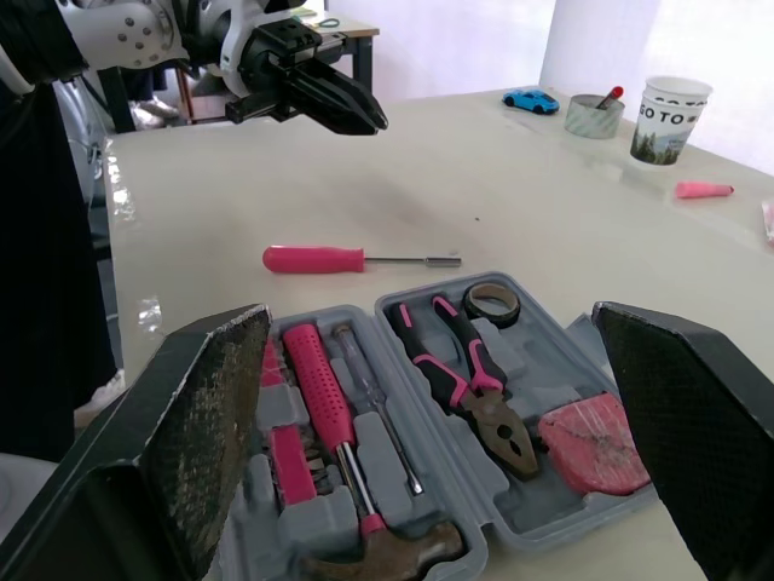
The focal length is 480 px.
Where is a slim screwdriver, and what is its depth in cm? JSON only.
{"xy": [281, 259], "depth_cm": 40.4}
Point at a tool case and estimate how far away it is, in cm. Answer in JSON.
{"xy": [552, 363], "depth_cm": 33.0}
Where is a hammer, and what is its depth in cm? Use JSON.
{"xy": [393, 557], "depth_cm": 21.3}
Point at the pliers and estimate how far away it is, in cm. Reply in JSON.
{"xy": [477, 400], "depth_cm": 28.7}
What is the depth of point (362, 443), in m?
0.263
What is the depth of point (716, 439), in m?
0.064
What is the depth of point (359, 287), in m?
0.410
